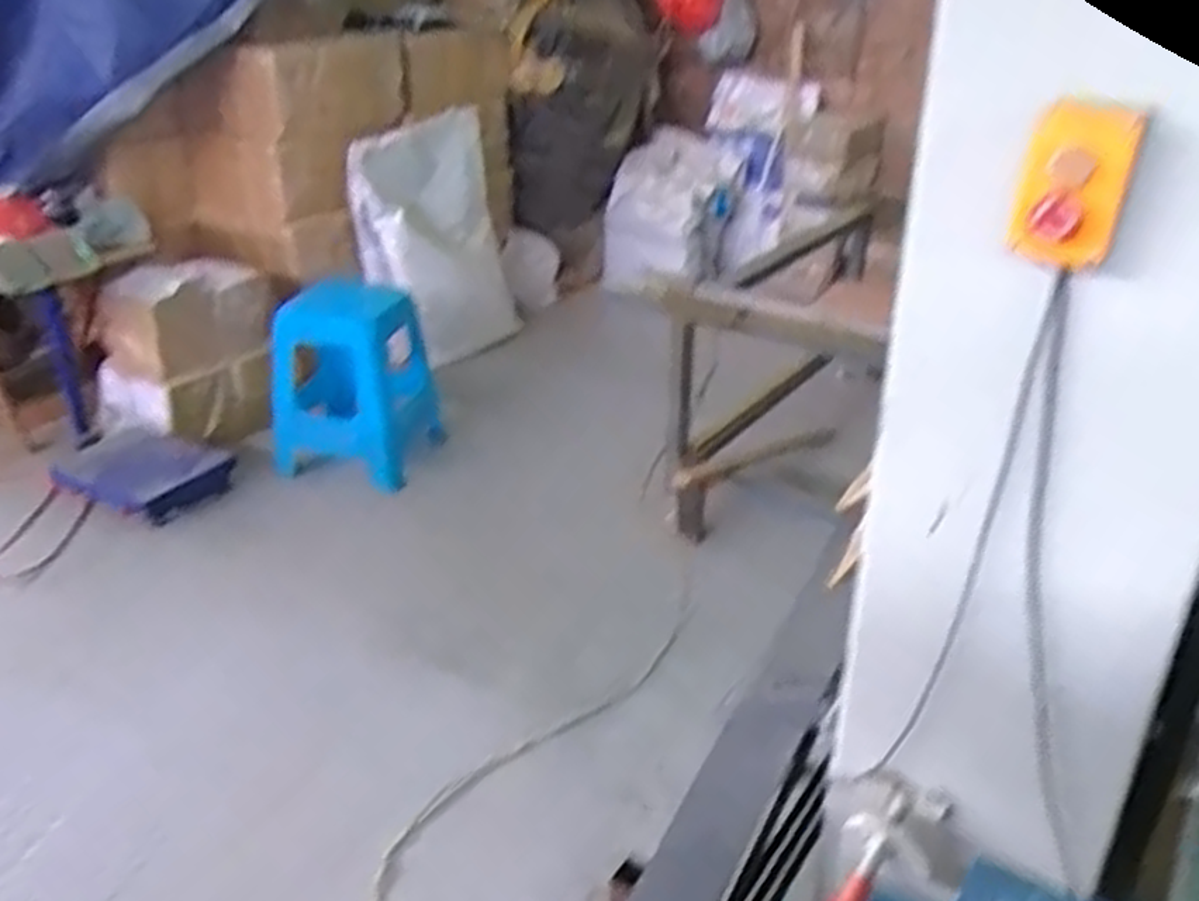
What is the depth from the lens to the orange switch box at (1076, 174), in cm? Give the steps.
Opposite edges: (1096, 101), (1049, 266)
True size across the view ≈ 13.1 cm
Apparent size = √((1096 - 1049)² + (266 - 101)²) = 172 px
Focal length ≈ 1010 px
Depth = focal length × true size / apparent size = 1010 × 13.1 / 172 = 76.9 cm
